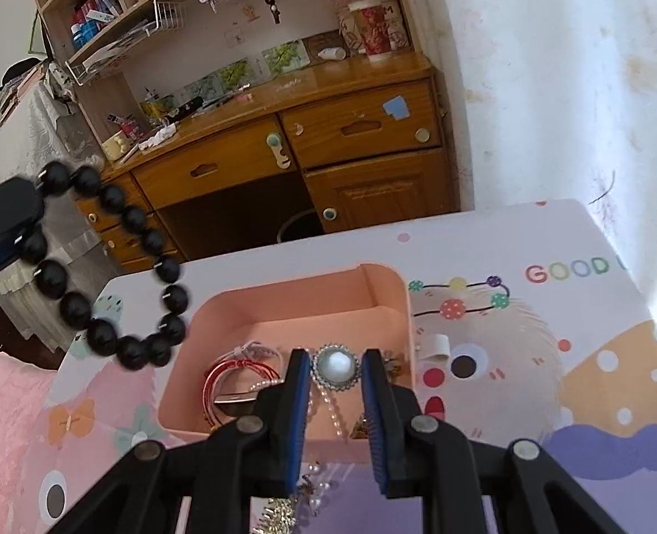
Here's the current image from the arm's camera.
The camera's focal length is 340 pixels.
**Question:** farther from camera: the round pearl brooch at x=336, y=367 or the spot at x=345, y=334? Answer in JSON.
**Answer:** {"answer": "spot at x=345, y=334"}

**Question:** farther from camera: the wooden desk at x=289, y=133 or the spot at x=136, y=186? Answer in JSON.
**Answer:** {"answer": "spot at x=136, y=186"}

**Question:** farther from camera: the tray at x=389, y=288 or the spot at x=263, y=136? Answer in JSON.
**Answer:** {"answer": "spot at x=263, y=136"}

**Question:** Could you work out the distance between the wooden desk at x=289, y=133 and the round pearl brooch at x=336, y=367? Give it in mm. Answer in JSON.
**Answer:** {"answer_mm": 694}

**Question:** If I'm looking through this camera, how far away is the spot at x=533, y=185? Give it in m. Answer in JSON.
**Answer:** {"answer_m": 0.348}

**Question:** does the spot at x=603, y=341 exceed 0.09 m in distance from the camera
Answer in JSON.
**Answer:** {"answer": true}

